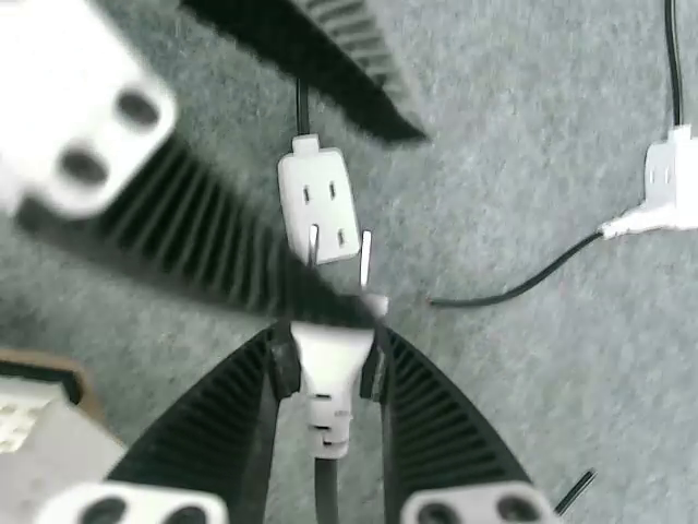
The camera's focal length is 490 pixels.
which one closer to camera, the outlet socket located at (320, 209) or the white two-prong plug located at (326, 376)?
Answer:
The white two-prong plug.
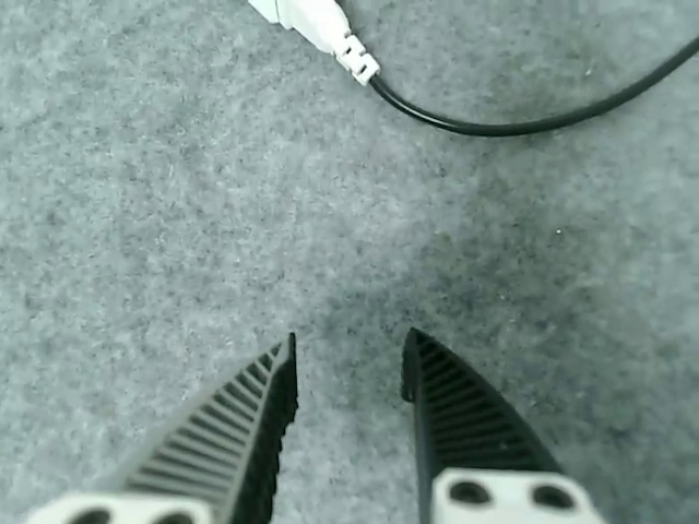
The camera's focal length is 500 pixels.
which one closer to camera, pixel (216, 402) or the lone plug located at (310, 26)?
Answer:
Pixel (216, 402).
